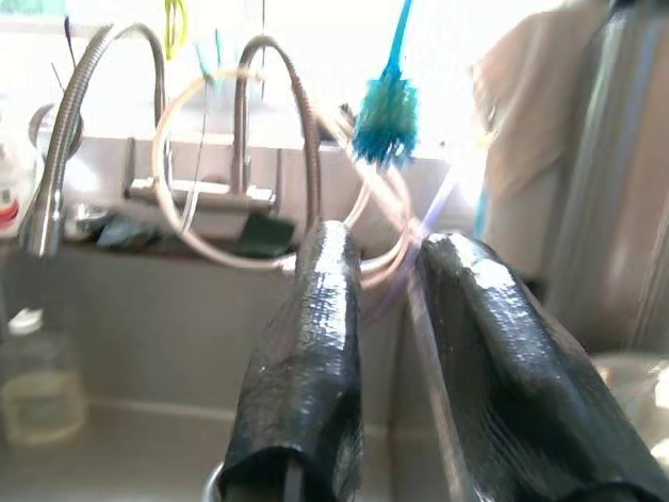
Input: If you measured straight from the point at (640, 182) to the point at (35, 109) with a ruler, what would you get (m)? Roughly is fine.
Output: Roughly 0.65 m.
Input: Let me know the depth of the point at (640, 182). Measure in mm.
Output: The depth is 262 mm.
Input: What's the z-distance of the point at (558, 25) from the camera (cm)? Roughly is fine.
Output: Somewhere near 33 cm.
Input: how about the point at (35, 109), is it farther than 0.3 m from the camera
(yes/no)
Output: Yes
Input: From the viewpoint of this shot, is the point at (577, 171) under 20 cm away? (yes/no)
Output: No
